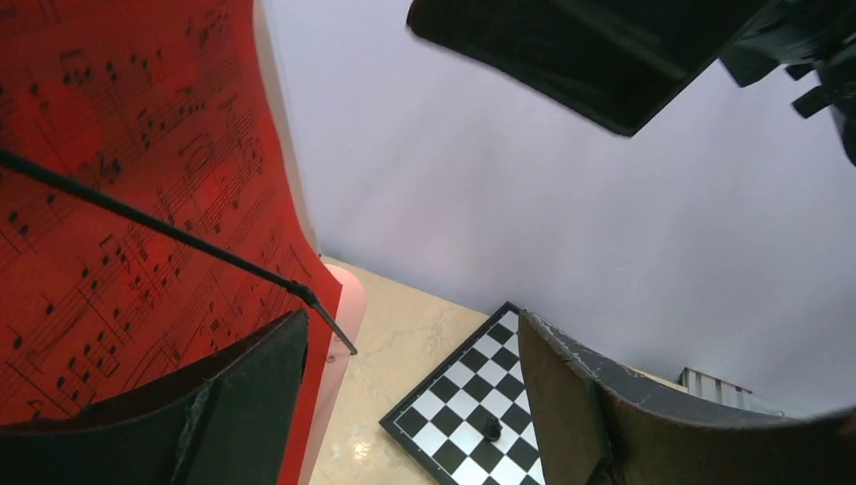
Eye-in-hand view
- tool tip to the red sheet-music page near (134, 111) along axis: 2.6 cm
